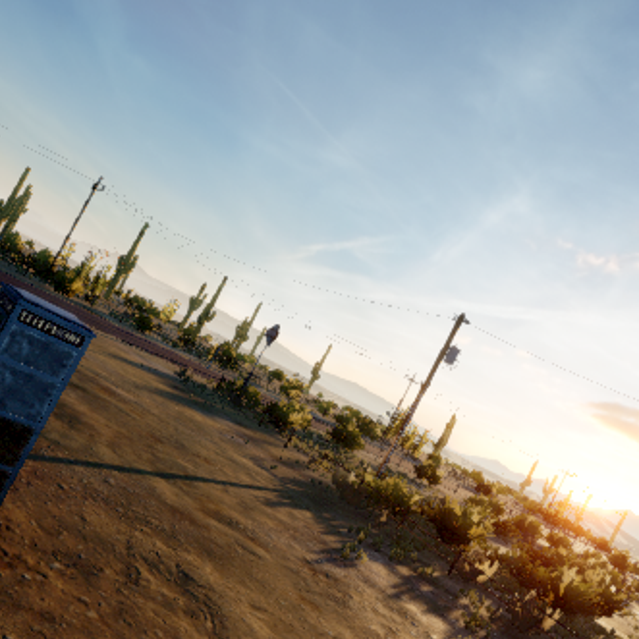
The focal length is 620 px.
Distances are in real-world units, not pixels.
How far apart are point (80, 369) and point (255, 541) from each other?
9756 mm

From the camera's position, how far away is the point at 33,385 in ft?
23.2

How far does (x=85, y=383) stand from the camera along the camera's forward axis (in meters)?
17.9

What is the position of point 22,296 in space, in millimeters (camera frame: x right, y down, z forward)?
(-3454, -245, 6879)

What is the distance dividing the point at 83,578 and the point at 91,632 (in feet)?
3.83

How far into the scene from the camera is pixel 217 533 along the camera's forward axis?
11503 mm

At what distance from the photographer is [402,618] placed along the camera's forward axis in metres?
12.6

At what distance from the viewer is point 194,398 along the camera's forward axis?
26680 millimetres

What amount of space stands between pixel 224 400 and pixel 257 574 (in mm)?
21480

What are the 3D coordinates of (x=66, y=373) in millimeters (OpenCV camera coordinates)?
(-3108, 683, 7273)

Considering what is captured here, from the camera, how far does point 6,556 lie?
6.75 metres

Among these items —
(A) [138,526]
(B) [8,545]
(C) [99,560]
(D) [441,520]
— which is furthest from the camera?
(D) [441,520]

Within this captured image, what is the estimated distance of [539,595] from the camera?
22689 mm

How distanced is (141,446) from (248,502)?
2932 mm

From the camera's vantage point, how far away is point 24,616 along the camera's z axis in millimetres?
5850

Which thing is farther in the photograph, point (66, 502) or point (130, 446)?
point (130, 446)

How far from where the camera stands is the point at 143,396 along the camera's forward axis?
2082 cm

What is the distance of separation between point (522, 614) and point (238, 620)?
11.8 metres

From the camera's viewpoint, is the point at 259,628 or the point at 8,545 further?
the point at 259,628

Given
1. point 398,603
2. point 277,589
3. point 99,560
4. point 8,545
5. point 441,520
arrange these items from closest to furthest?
point 8,545 → point 99,560 → point 277,589 → point 398,603 → point 441,520

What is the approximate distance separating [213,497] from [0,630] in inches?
332

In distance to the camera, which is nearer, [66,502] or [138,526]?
[66,502]

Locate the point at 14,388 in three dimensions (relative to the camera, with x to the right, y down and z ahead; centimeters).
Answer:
(-360, 84, 695)
